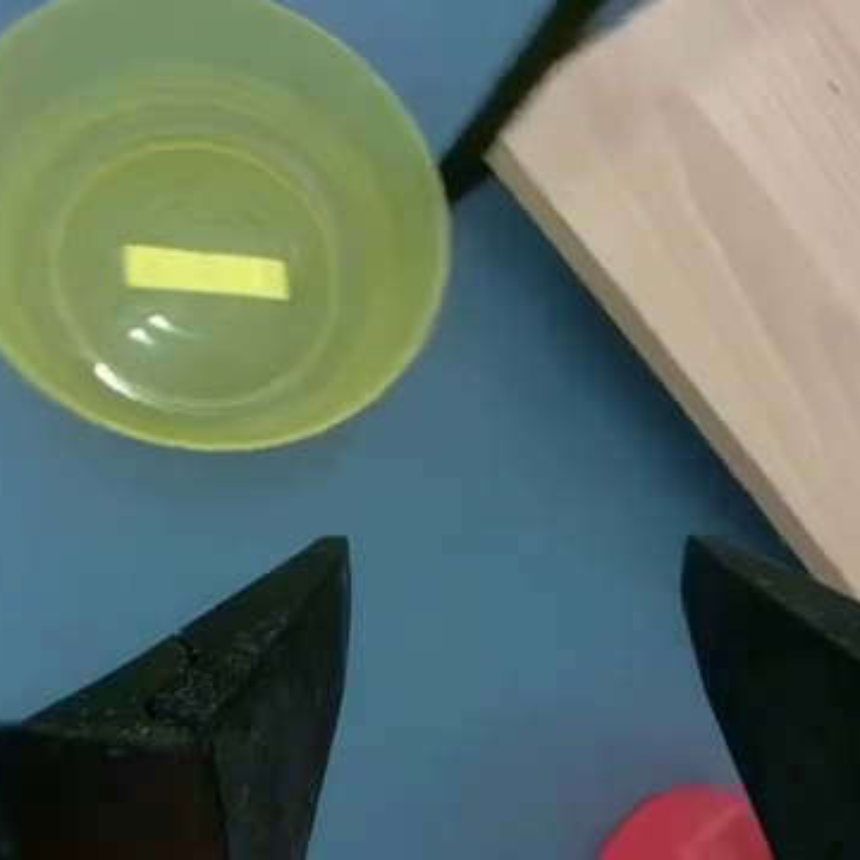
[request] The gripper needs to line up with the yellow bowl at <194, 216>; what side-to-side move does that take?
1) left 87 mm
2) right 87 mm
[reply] 1
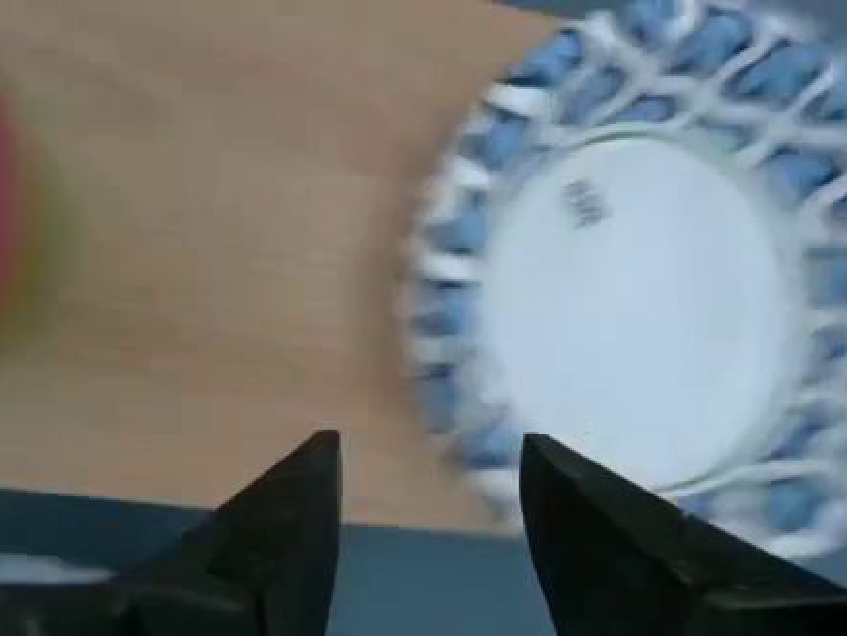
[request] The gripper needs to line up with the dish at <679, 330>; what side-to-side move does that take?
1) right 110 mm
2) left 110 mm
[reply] 1
